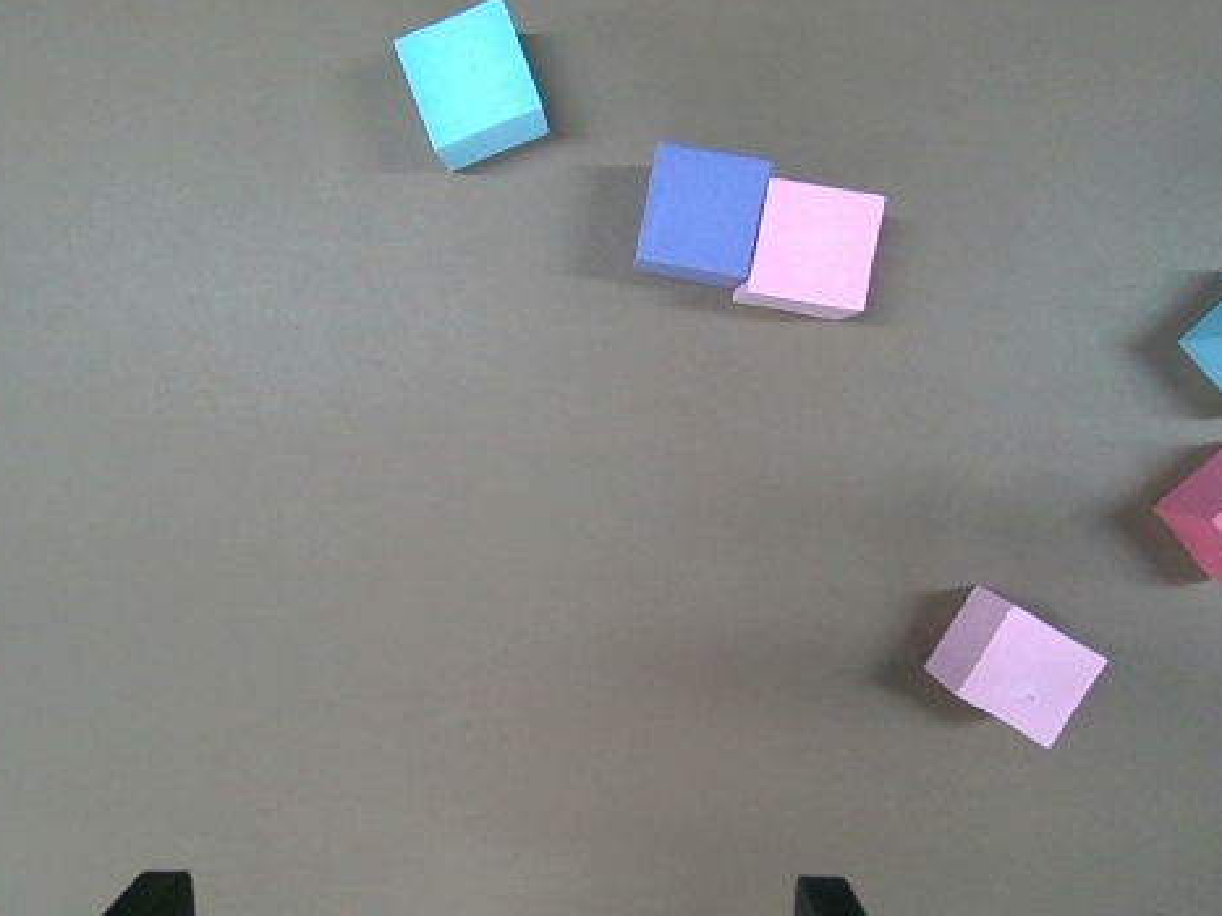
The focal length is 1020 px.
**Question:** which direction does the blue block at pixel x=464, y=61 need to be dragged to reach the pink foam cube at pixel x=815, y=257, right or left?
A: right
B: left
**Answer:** A

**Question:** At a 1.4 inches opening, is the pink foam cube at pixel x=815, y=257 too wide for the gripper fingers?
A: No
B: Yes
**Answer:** B

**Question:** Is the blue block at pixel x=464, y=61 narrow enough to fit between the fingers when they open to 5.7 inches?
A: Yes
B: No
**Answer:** A

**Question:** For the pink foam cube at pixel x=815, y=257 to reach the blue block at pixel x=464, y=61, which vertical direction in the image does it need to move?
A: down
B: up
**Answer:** B

